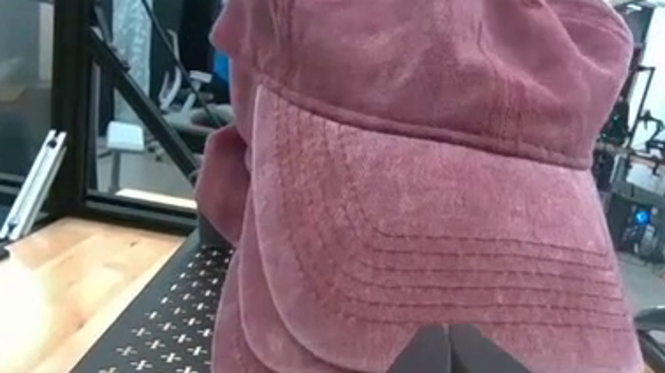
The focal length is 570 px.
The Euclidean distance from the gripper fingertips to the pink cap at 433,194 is 0.085m.
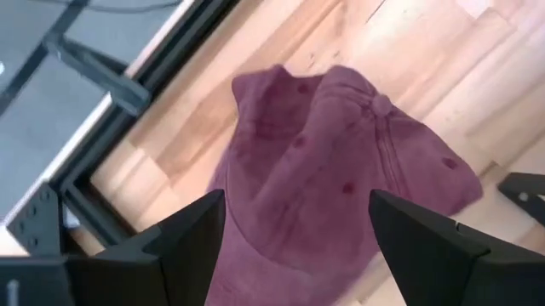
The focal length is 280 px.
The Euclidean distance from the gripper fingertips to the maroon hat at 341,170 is 0.086m.
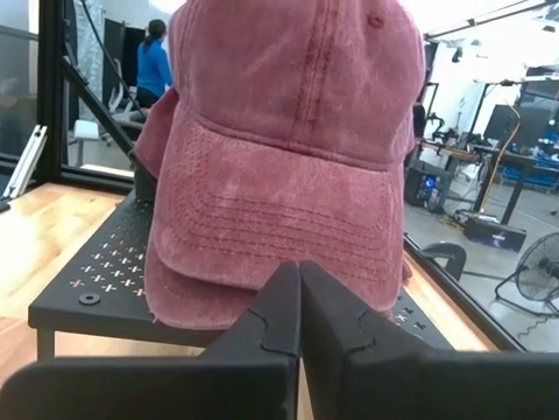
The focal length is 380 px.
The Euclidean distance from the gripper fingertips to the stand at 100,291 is 0.124m.
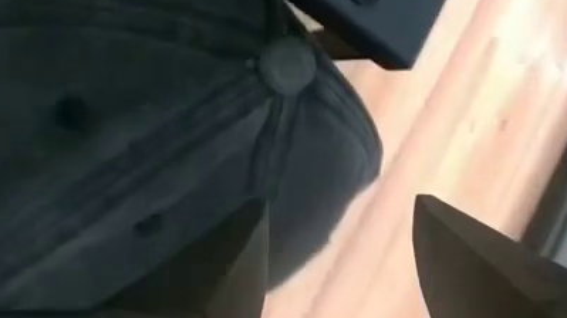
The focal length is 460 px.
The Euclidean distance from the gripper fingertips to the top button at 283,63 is 0.051m.
